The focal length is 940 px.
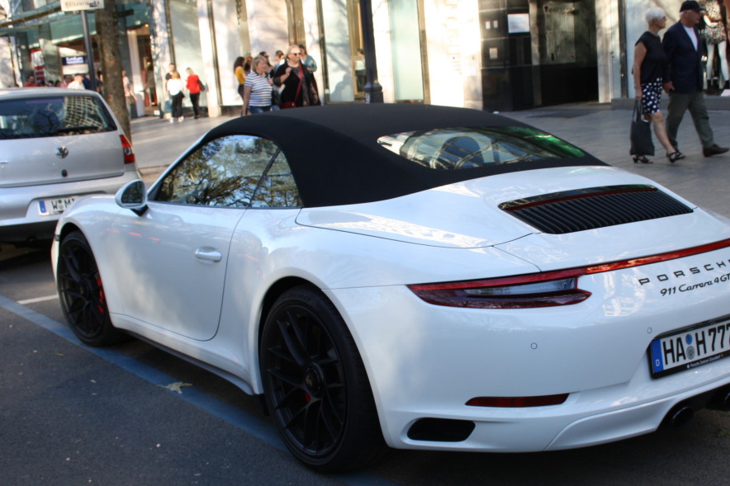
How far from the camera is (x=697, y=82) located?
36.1ft

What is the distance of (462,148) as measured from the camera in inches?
168

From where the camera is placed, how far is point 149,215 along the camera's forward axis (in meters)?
5.16

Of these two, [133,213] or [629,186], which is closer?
[629,186]

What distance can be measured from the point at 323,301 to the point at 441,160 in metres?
0.88

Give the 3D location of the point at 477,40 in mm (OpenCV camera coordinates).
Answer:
(2563, -4613, 21238)

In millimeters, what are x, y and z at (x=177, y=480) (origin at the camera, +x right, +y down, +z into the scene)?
(-794, 1012, 4017)

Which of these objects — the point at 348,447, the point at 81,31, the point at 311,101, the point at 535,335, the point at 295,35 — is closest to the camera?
the point at 535,335

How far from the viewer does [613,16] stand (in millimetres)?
21491

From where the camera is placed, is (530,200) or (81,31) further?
(81,31)

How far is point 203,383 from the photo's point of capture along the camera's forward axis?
537cm

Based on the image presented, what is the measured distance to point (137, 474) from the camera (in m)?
4.12

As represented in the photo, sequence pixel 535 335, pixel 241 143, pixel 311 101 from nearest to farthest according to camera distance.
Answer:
pixel 535 335 → pixel 241 143 → pixel 311 101

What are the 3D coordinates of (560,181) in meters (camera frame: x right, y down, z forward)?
(0.84, -0.27, 3.99)

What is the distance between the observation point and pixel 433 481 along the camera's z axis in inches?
151

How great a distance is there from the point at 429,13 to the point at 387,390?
20.1 metres

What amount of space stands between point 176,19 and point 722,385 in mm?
31688

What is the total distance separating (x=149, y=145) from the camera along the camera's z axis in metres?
22.3

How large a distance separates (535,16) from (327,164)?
1823 centimetres

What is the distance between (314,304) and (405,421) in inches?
24.1

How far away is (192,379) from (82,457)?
1.15 metres

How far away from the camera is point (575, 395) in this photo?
3203mm

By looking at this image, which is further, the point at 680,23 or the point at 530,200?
the point at 680,23
